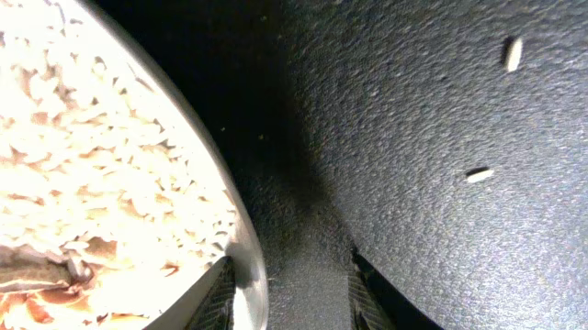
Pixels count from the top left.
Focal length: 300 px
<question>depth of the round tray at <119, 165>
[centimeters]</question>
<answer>7.7 cm</answer>
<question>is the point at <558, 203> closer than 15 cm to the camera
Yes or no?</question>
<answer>Yes</answer>
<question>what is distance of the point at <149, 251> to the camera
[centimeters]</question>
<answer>8.8 cm</answer>
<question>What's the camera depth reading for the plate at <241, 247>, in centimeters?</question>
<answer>8.5 cm</answer>
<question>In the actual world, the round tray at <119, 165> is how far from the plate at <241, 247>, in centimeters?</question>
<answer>3.9 cm</answer>
